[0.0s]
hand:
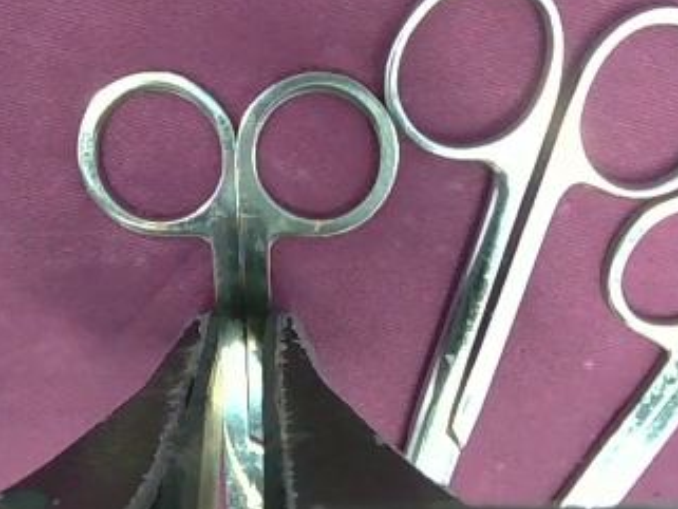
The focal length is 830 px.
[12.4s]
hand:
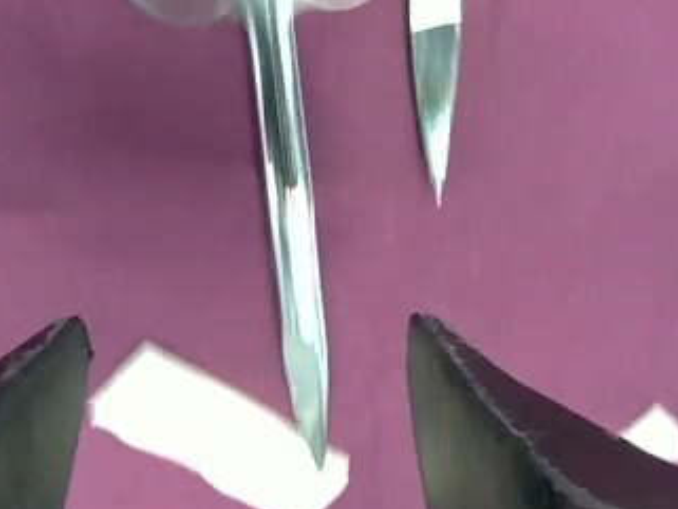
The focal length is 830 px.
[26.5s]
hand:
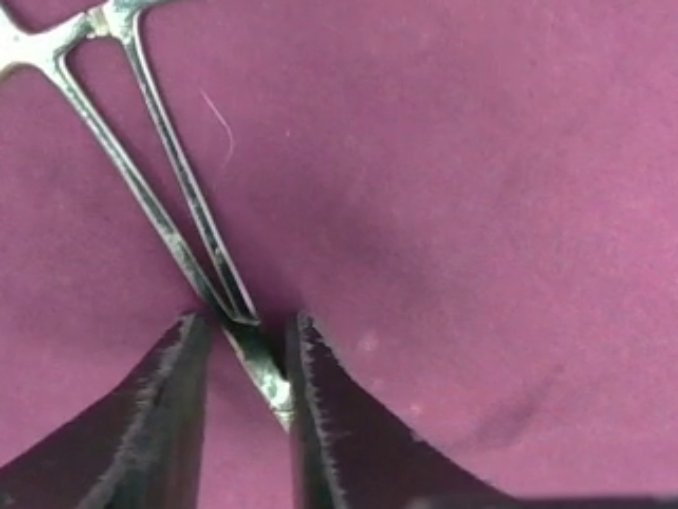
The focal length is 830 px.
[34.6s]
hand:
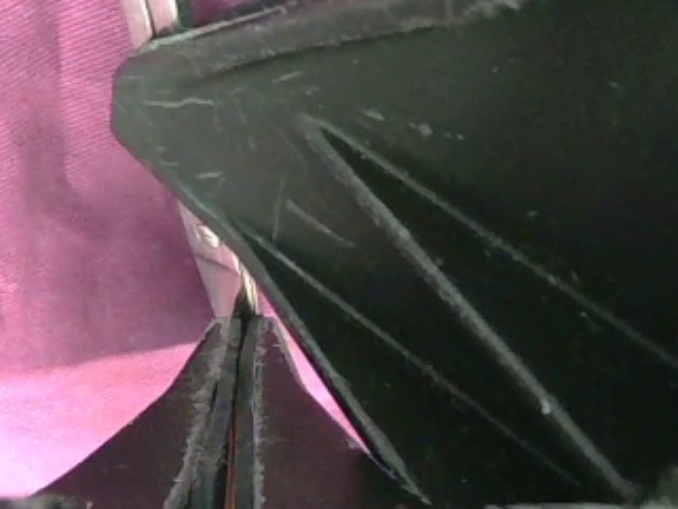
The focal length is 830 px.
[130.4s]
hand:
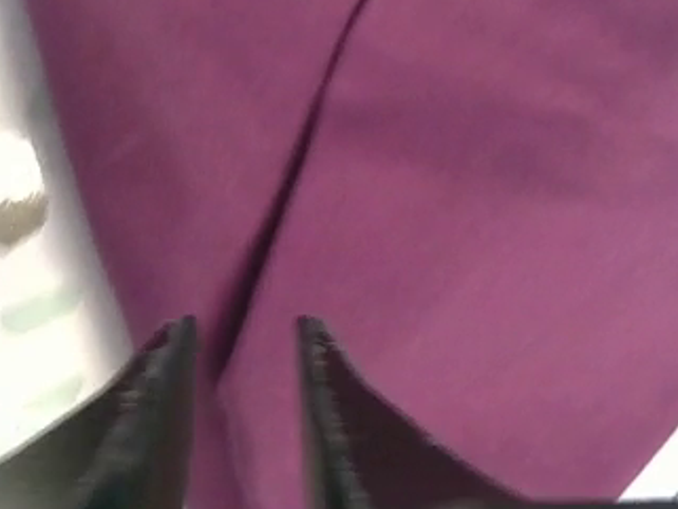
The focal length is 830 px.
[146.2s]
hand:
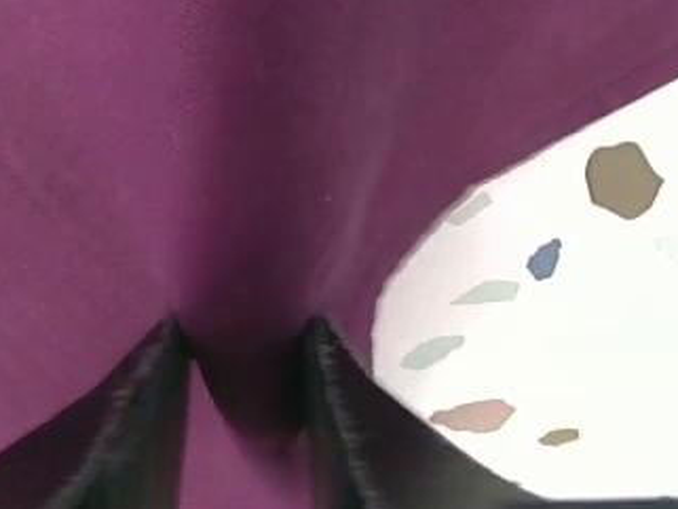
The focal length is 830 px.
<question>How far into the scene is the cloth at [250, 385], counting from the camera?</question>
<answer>Approximately 5.9 inches.</answer>
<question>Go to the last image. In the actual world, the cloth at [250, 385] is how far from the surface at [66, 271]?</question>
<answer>1.9 inches</answer>
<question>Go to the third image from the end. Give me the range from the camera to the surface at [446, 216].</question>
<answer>Looks like 3.0 inches.</answer>
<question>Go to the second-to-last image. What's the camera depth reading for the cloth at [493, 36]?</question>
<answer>It's roughly 9.3 inches from the lens.</answer>
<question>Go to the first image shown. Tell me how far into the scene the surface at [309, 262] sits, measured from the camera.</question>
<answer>That's 5.7 inches.</answer>
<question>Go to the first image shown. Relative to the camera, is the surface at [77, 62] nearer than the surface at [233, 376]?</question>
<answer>yes</answer>
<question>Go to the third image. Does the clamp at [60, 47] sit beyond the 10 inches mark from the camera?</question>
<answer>no</answer>
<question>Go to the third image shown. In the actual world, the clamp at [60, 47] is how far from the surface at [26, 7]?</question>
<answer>Looks like 0.3 inches.</answer>
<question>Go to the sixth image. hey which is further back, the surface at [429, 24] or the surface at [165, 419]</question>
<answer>Looks like the surface at [429, 24].</answer>
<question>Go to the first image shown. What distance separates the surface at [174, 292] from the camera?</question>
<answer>It's roughly 5.8 inches from the lens.</answer>
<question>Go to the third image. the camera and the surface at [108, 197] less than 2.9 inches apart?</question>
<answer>no</answer>
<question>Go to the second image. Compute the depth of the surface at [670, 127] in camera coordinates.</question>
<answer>Roughly 7.5 inches.</answer>
